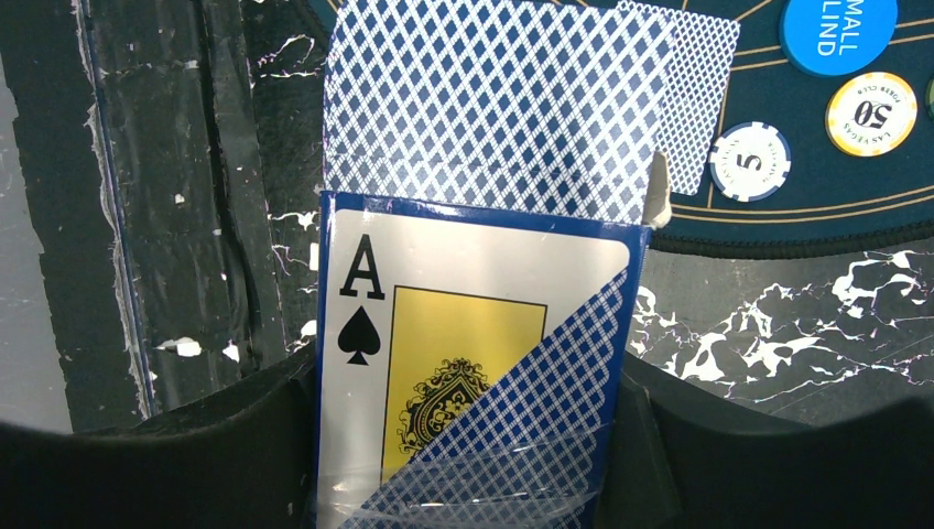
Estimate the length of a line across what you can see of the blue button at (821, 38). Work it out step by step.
True size ≈ 5.0 cm
Edge pixels: (781, 38), (891, 38)
Size in the image = 891 − 781 = 110 px
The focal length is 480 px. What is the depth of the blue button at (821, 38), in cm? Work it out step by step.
Distance = focal length × true size / size in the image = 480 × 5.0 / 110 = 21.8 cm
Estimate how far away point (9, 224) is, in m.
0.29
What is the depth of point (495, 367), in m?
0.10
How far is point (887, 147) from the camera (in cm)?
23.4
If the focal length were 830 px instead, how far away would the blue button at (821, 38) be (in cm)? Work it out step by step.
Distance = focal length × true size / size in the image = 830 × 5.0 / 110 = 37.7 cm
